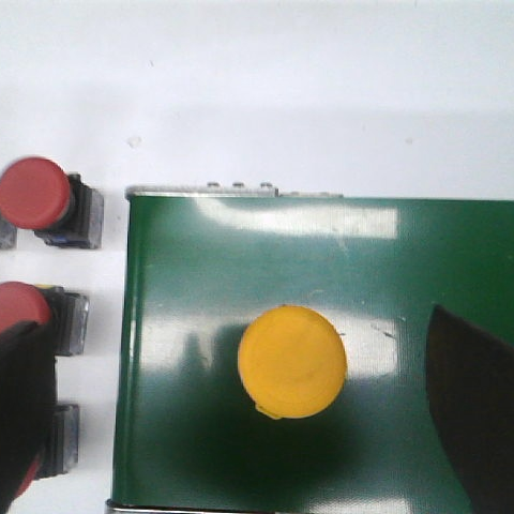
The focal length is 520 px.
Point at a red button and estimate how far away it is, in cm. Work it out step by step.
Location: (32, 193)
Endpoints: (32, 157), (32, 228)
Size in the image = 228 − 157 = 71 px
True size ≈ 3.7 cm
Depth = focal length × true size / size in the image = 520 × 3.7 / 71 = 27.1 cm
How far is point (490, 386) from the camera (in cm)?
8.2
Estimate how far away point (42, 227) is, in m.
0.274
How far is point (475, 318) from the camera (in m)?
0.251
